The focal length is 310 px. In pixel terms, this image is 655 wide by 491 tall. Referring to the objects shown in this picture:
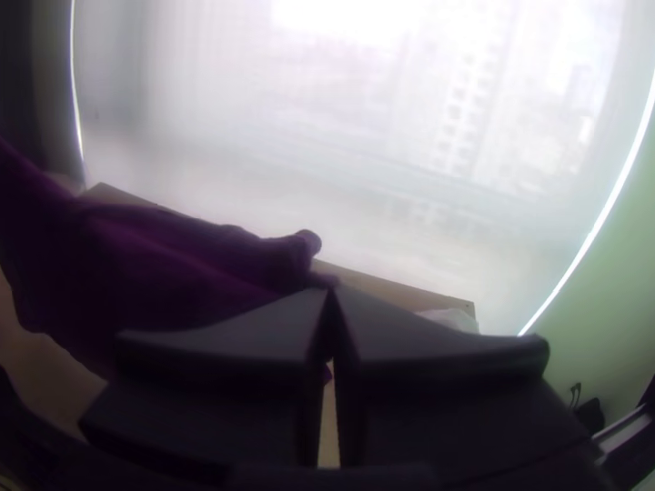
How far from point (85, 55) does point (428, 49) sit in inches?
48.48

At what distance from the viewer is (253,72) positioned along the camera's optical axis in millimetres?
696

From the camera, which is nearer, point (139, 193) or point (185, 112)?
point (185, 112)

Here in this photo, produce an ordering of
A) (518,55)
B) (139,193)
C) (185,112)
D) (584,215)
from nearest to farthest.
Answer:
(518,55)
(584,215)
(185,112)
(139,193)

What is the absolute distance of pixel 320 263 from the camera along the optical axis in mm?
762

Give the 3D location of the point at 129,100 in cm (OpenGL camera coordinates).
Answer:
(-67.9, 46.8, -81.8)

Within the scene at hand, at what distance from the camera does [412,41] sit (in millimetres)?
563

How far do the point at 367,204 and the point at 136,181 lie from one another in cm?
86.6

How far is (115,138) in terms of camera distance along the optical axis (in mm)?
924

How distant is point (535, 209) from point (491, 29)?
463 mm

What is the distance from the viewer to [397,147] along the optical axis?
28.95 inches

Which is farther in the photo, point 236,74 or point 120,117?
point 120,117

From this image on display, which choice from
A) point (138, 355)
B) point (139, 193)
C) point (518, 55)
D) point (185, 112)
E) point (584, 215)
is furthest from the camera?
point (139, 193)

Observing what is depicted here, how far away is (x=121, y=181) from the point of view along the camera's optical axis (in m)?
1.032

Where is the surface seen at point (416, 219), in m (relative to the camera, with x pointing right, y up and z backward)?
(0.242, 0.068, -0.830)

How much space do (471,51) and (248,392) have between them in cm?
73.6

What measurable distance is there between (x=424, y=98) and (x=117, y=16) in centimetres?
102.6

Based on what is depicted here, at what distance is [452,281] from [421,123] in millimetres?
483

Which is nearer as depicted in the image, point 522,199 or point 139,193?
point 522,199

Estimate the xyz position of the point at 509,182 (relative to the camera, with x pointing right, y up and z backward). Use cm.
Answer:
(45.5, 14.6, -67.2)

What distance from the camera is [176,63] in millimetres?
714

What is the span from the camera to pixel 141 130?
880mm

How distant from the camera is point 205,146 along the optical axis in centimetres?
87.0
